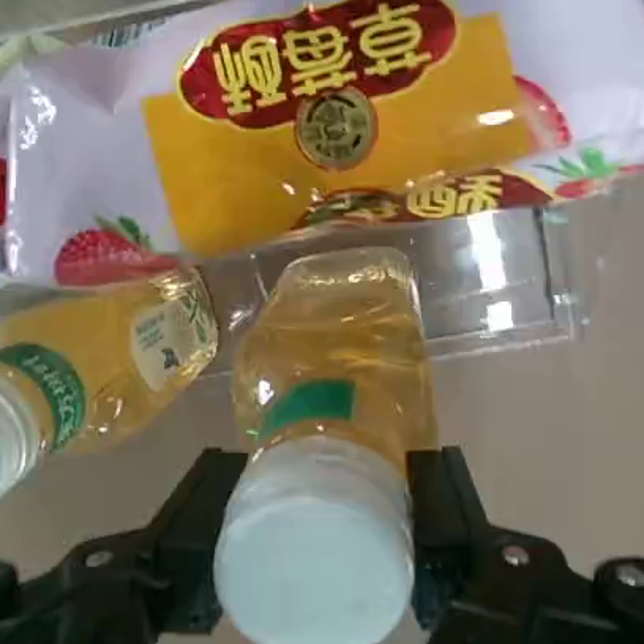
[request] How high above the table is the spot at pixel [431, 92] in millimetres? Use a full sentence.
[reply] Measured up from the table, the spot at pixel [431, 92] is at 174 mm.
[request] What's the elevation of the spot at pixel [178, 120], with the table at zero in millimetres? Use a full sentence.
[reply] Relative to the table, the height of the spot at pixel [178, 120] is 175 mm.
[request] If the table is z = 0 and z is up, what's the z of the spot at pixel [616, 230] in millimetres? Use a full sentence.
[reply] Relative to the table, the height of the spot at pixel [616, 230] is 0 mm.
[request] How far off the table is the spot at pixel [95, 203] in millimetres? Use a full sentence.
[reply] Relative to the table, the height of the spot at pixel [95, 203] is 177 mm.
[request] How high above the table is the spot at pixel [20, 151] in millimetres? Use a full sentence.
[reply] Relative to the table, the height of the spot at pixel [20, 151] is 173 mm.
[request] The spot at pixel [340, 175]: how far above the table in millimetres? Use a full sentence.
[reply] Relative to the table, the height of the spot at pixel [340, 175] is 173 mm.
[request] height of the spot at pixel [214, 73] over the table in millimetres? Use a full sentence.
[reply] Relative to the table, the height of the spot at pixel [214, 73] is 172 mm.
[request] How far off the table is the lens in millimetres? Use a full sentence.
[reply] The camera is 311 mm above the table.
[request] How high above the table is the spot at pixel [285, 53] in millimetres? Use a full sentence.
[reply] Measured up from the table, the spot at pixel [285, 53] is at 172 mm.
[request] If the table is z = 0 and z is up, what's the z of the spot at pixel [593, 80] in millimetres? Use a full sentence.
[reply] Relative to the table, the height of the spot at pixel [593, 80] is 174 mm.
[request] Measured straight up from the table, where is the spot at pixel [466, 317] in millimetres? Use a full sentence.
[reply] The spot at pixel [466, 317] is 0 mm above the table.
